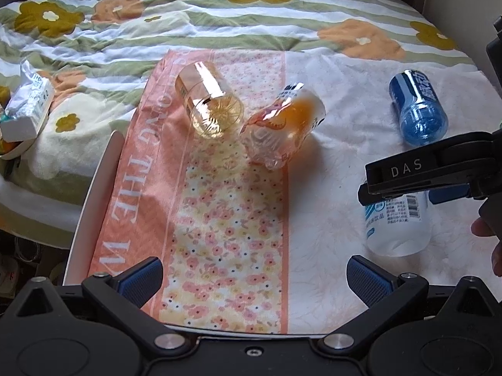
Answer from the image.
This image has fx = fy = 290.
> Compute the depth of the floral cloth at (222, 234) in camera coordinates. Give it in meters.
0.268 m from the camera.
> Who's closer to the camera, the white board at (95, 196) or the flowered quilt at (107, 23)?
Going with the white board.
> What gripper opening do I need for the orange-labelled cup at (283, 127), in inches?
Probably around 2.1 in.
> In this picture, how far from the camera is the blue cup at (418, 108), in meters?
Maybe 0.288 m.
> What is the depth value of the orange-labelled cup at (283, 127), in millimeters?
Estimated at 262 mm.
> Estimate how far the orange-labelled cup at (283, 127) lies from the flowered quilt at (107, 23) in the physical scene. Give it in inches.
Close to 40.4 in.
